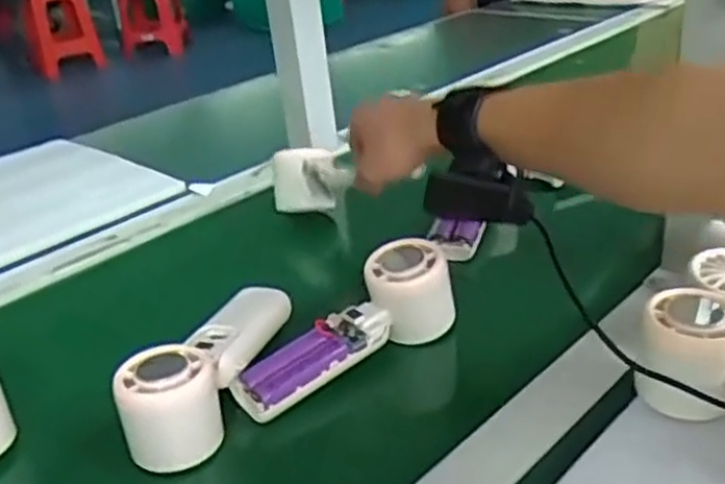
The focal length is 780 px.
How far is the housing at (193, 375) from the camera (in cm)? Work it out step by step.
Edge pixels: (116, 411), (292, 304)
Actual size ≈ 13.4 cm
Size in the image = √((292 − 116)² + (411 − 304)²) = 206 px
Distance = focal length × actual size ÷ size in the image = 780 × 13.4 ÷ 206 = 50.7 cm
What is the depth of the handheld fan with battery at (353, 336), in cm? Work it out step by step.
Edge pixels: (229, 386), (450, 277)
Actual size ≈ 16.4 cm
Size in the image = √((450 − 229)² + (386 − 277)²) = 246 px
Distance = focal length × actual size ÷ size in the image = 780 × 16.4 ÷ 246 = 52.0 cm
